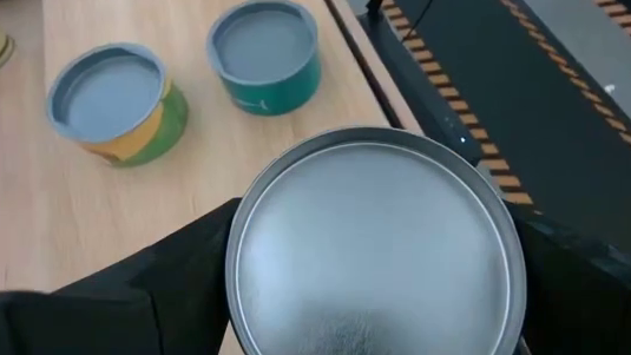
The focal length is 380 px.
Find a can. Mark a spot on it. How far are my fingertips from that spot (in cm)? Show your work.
Where the fingertips would meet: pixel (371, 211), depth ~ 10.9 cm
Can: pixel (117, 103), depth ~ 20.8 cm
Ahead = object depth - fingertip depth = 20.8 - 10.9 = 9.9 cm
Right of the fingertips ~ -12.9 cm
Down from the fingertips ~ -4.2 cm
Straight-line distance = sqrt(ahead**2 + right**2 + down**2) = sqrt(9.9**2 + (-12.9)**2 + (-4.2)**2) = 16.8 cm
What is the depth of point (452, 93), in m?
1.385
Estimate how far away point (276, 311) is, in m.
0.086
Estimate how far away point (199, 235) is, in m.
0.080
